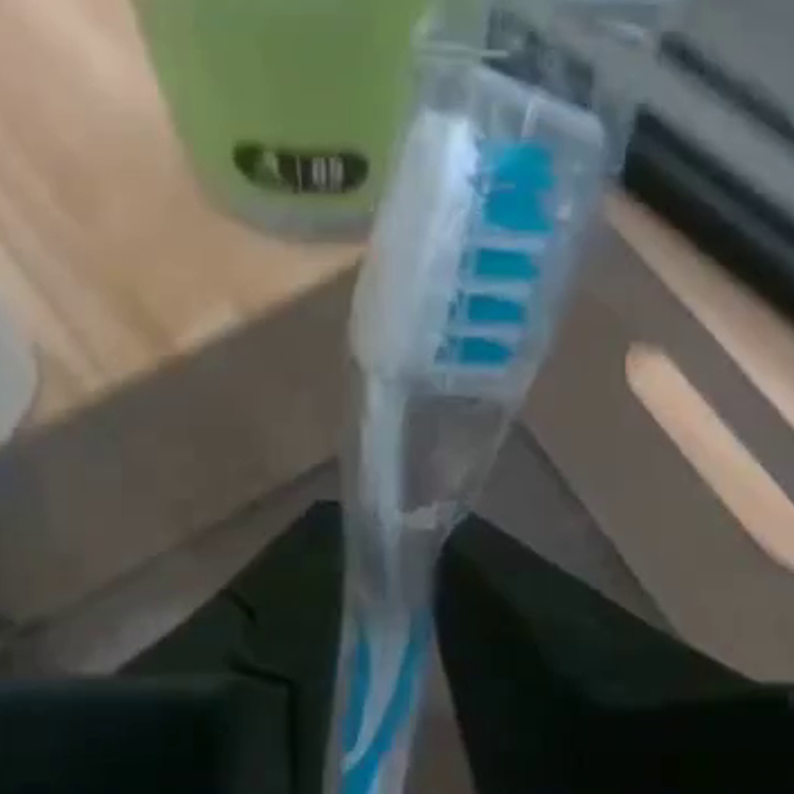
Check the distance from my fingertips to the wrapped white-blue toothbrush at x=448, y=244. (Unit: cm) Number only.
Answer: 4.4
